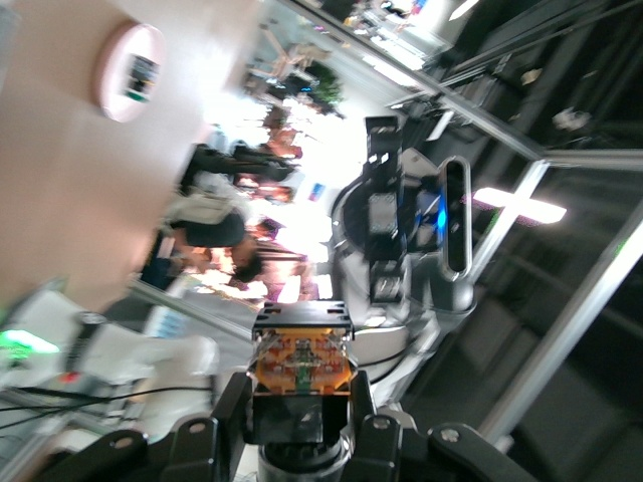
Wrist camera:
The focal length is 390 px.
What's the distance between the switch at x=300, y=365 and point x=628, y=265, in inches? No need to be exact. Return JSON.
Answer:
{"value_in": 39}
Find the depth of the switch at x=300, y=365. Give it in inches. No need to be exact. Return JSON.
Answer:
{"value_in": 6}
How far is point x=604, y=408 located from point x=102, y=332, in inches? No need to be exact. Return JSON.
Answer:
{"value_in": 91}
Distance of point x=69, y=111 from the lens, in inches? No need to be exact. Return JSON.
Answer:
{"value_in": 24}
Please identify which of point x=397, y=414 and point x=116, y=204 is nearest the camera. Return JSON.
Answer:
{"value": "point x=397, y=414"}
